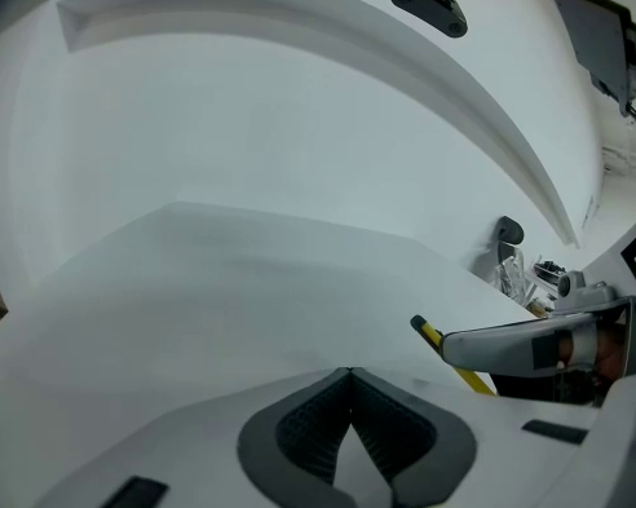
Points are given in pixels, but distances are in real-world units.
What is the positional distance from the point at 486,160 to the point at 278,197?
3.582 ft

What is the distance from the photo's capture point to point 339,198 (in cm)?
73.0

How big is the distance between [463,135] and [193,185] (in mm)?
1155

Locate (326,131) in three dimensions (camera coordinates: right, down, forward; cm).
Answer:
(1.9, -42.8, 63.1)

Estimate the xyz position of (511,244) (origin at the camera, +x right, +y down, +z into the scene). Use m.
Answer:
(1.309, -0.098, 0.960)

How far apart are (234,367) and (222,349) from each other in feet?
0.08

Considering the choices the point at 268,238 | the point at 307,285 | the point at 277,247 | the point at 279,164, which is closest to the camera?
the point at 307,285

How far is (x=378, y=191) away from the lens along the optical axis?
29.52 inches

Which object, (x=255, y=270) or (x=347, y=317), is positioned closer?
(x=347, y=317)

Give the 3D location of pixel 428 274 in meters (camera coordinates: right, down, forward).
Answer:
(0.277, 0.049, 0.440)

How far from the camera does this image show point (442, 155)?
0.74m

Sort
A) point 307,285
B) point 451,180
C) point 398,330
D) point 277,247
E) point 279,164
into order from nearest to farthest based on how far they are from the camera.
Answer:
point 398,330 < point 307,285 < point 277,247 < point 279,164 < point 451,180

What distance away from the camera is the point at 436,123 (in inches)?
26.70

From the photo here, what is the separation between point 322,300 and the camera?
26.0 cm

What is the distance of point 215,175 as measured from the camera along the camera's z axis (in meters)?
0.61

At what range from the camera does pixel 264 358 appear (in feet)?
0.51

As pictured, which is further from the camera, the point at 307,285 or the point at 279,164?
the point at 279,164

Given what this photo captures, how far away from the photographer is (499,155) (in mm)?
790

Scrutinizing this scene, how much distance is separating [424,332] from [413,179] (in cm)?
80.6

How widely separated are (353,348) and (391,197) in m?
0.73

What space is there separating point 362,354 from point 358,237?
48.7 cm

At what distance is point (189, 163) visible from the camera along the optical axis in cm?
57.7

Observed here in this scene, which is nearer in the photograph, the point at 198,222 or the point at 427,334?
the point at 427,334
